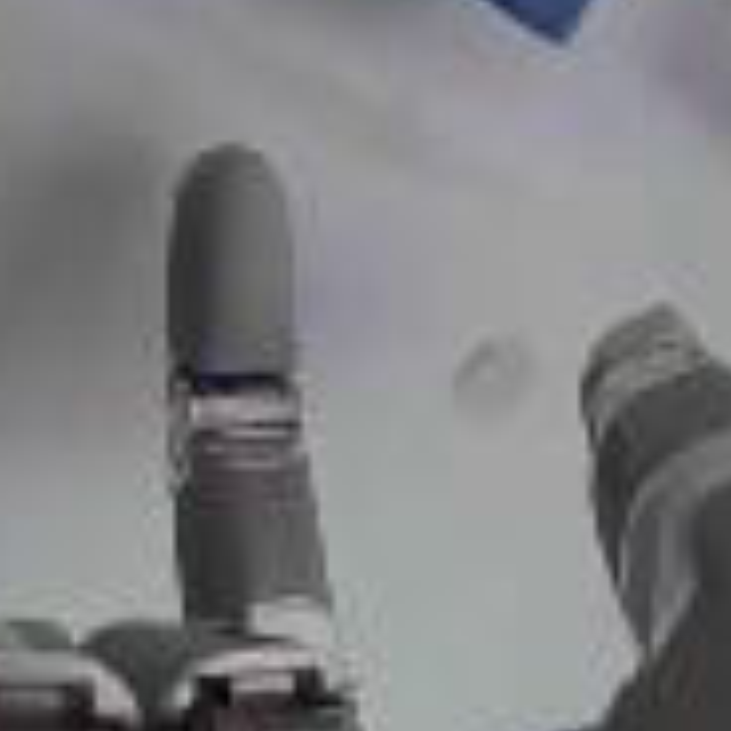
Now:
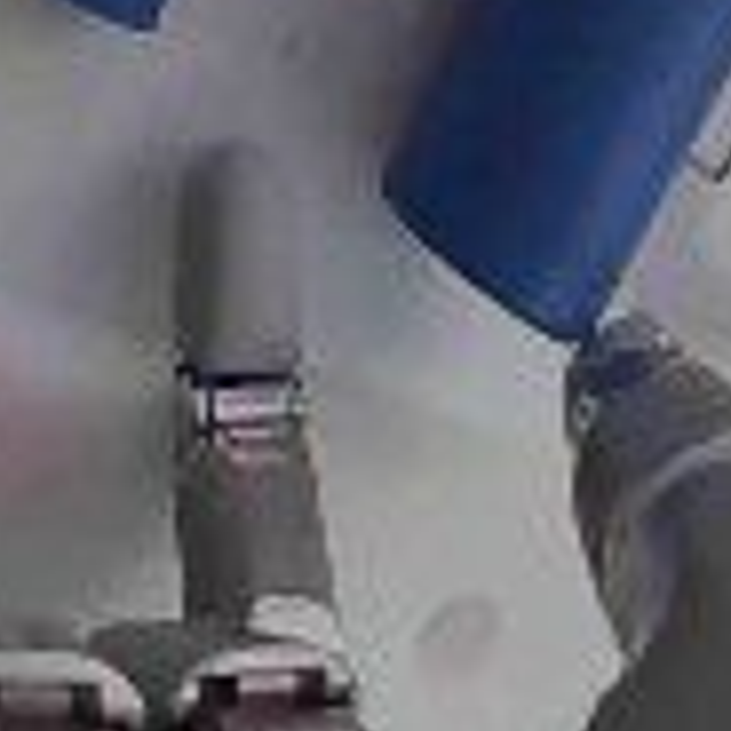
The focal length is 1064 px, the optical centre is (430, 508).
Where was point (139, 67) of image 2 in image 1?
out of view
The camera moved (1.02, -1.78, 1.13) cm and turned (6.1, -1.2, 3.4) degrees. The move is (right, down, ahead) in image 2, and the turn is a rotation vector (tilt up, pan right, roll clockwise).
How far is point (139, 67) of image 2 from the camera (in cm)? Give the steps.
Match in image 1: out of view, so can't triangulate
Depth ~ 12.1 cm
